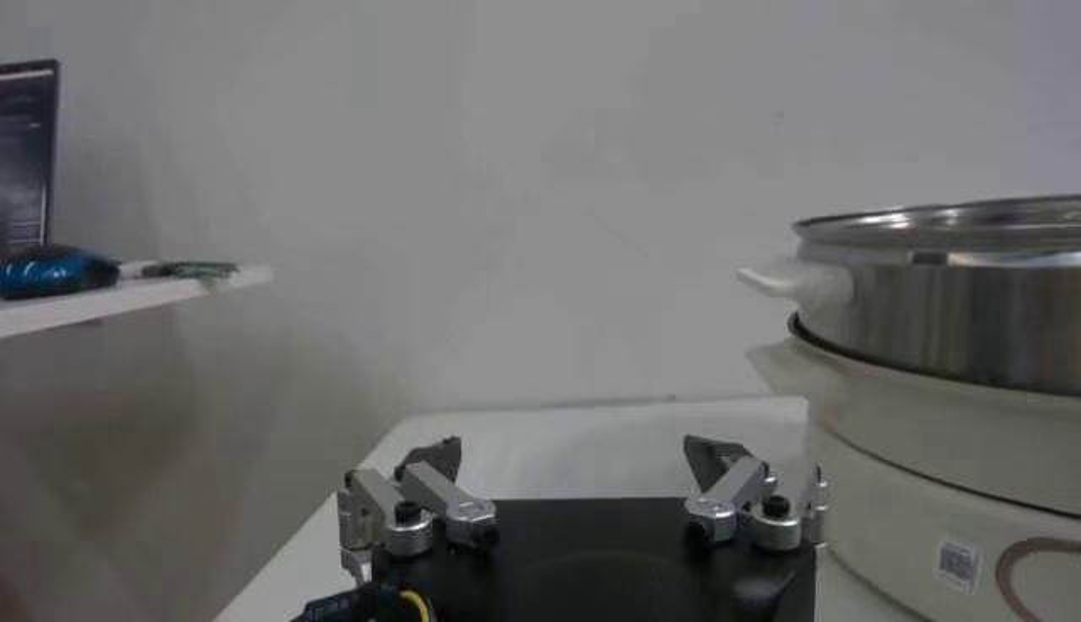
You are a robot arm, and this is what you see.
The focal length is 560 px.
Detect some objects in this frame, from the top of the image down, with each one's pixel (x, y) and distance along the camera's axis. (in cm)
- black laptop: [29, 92], 60.9 cm
- blue computer mouse: [54, 269], 40.3 cm
- white wall shelf: [127, 296], 41.9 cm

